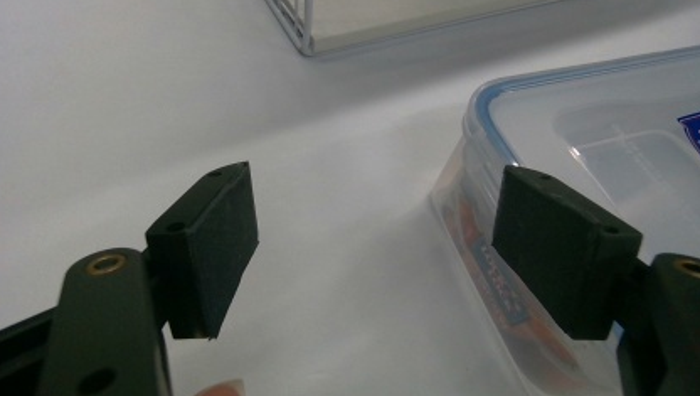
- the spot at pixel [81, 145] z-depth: 17.5 cm
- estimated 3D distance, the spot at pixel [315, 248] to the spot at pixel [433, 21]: 18.7 cm
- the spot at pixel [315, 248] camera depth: 16.6 cm
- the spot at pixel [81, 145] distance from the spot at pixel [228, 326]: 11.5 cm
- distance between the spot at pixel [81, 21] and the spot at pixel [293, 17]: 12.6 cm
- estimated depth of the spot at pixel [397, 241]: 17.4 cm
